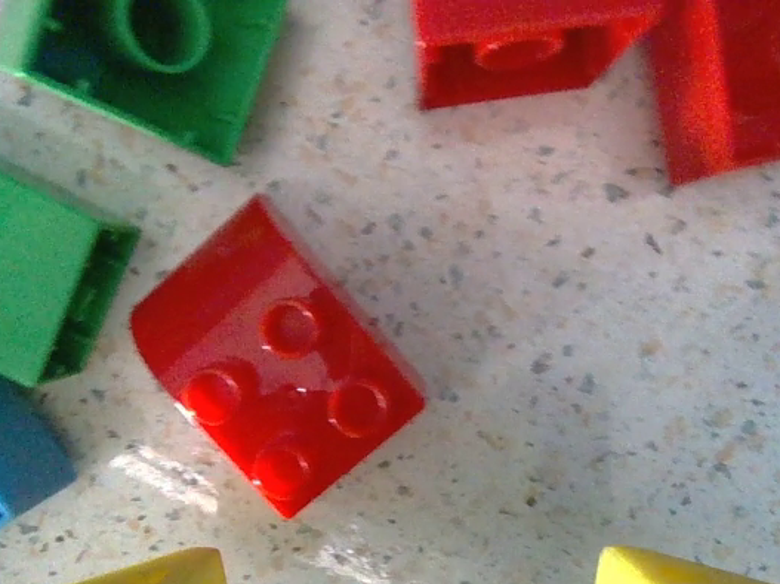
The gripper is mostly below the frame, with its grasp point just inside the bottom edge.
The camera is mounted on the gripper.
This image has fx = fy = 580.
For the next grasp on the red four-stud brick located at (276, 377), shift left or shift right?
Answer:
left
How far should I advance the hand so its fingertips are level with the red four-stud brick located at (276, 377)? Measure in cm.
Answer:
1.2
